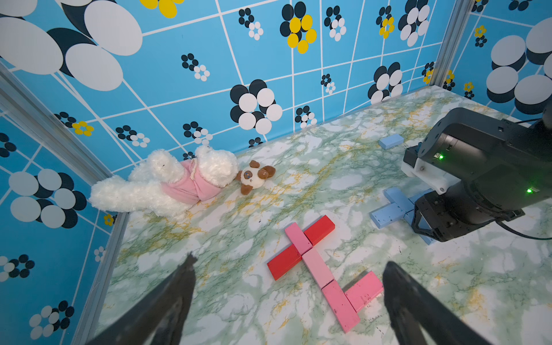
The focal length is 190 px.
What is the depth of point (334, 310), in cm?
30.2
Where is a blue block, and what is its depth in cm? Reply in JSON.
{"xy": [394, 140], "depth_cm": 55.2}
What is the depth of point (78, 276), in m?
0.42
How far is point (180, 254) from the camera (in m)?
0.41
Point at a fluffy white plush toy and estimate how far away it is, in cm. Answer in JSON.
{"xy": [165, 186], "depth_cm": 40.7}
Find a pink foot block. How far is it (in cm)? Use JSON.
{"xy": [366, 289], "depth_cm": 31.6}
